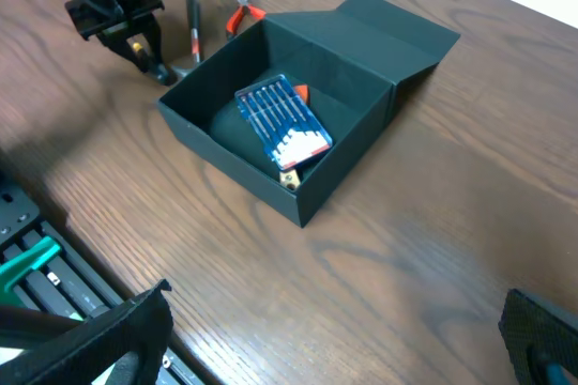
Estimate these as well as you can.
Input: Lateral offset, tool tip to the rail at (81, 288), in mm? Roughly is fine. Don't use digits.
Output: left by two hundred forty-five millimetres
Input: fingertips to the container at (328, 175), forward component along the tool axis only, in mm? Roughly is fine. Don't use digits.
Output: two hundred seventy-one millimetres
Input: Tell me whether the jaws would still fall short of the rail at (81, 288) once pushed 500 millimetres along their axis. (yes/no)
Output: no
